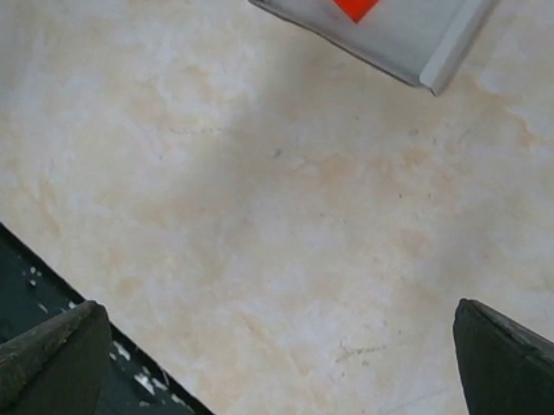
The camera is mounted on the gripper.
Pick the nearer of the surface at x=363, y=51 and the surface at x=46, y=24.
Answer:
surface at x=363, y=51
depth check: the surface at x=483, y=336 vs the surface at x=374, y=150, which is farther
Answer:
surface at x=374, y=150
Estimate the distance from the camera to the surface at x=281, y=132. (in cm) Number only.
Answer:
36.1
Please identify which of the surface at x=74, y=34 and the surface at x=449, y=352 is nearest the camera.
Answer:
surface at x=449, y=352
